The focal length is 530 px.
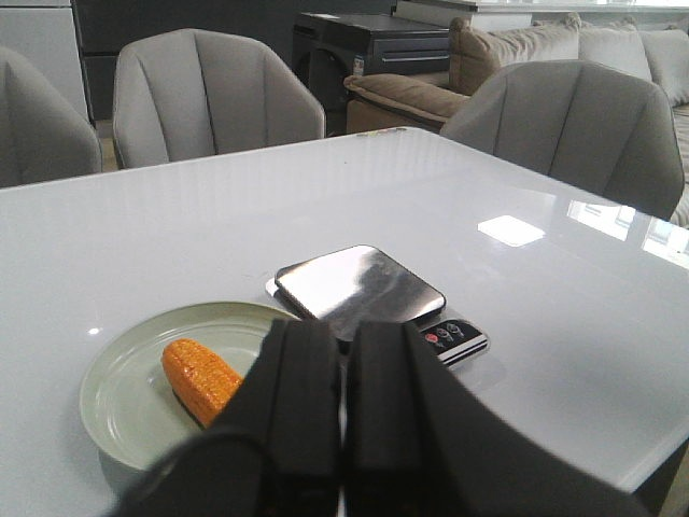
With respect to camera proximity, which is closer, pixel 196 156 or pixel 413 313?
pixel 413 313

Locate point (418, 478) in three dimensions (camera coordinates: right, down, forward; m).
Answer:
(0.010, 0.034, 0.074)

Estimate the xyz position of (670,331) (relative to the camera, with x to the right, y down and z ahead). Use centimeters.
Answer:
(35.2, 10.5, 57.8)

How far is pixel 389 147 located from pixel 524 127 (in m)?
0.328

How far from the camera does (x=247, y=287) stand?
60.5cm

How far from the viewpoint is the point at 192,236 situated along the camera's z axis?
70.8 cm

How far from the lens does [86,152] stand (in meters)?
1.048

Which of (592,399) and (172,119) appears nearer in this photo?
(592,399)

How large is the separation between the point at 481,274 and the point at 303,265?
0.766 feet

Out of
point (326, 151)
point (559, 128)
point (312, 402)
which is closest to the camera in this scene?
point (312, 402)

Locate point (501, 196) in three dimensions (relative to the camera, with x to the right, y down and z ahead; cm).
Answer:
(26.4, -6.5, 89.8)

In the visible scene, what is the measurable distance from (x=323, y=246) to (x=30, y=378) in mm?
361

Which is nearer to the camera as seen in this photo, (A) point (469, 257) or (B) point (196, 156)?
(A) point (469, 257)

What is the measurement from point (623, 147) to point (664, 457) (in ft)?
2.651

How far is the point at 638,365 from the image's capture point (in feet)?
1.715

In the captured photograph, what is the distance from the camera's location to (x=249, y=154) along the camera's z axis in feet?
3.322

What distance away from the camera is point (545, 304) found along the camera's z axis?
2.003ft

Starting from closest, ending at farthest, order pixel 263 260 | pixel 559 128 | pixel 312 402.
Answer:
pixel 312 402 → pixel 263 260 → pixel 559 128

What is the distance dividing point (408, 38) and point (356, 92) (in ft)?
1.272

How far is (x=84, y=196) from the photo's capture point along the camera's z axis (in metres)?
0.801

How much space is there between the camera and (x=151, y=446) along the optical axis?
0.388 m

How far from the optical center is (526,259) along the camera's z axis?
27.77 inches

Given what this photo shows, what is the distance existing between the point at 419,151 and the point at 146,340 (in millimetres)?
746
